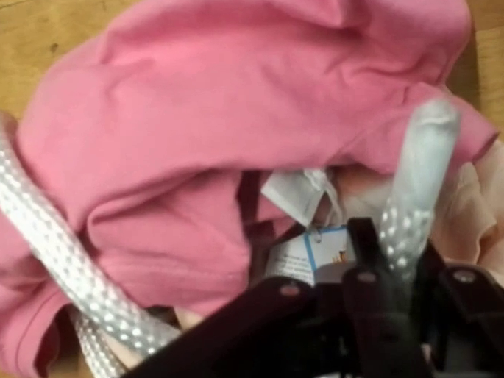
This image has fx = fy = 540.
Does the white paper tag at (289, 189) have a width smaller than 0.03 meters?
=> yep
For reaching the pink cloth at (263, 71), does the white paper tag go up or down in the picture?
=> up
